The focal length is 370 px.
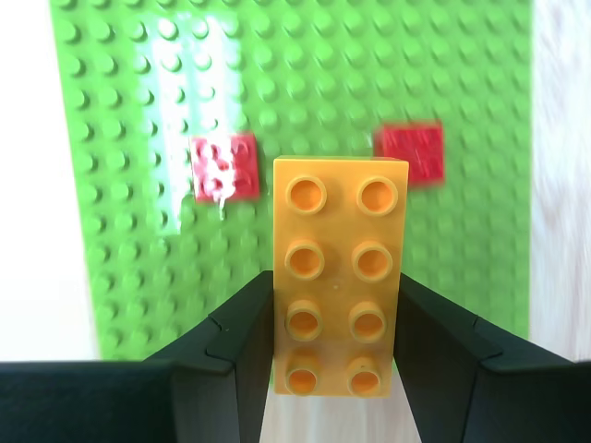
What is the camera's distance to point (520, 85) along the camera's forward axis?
8.14 inches

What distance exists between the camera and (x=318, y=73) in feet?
0.647

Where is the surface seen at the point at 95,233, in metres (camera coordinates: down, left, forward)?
(0.006, 0.111, 0.195)

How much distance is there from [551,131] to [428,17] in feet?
0.327

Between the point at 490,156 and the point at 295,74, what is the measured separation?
122mm

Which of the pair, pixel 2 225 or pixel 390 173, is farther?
pixel 2 225

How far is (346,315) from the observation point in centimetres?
9.6

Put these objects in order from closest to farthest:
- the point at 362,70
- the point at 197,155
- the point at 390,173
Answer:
the point at 390,173, the point at 197,155, the point at 362,70

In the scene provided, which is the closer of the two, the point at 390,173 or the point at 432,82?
the point at 390,173

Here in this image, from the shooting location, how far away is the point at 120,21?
18.5cm

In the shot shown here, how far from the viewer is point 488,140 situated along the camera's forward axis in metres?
0.210

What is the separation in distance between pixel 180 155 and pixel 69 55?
7.2cm

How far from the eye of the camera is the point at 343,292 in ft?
0.311

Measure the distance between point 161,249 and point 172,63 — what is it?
0.099 m

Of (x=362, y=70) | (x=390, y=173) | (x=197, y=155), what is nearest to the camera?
(x=390, y=173)

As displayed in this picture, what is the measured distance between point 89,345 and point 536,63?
0.999ft

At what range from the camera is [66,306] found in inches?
7.96

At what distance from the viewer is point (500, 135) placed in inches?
8.20

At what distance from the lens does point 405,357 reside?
0.087 metres

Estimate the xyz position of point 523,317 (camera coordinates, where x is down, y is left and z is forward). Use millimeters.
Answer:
(62, -141, 230)

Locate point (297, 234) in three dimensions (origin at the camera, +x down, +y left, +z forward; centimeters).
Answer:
(0.3, 0.1, 9.2)

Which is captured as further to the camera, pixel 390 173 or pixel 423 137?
pixel 423 137

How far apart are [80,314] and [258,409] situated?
17.0 centimetres
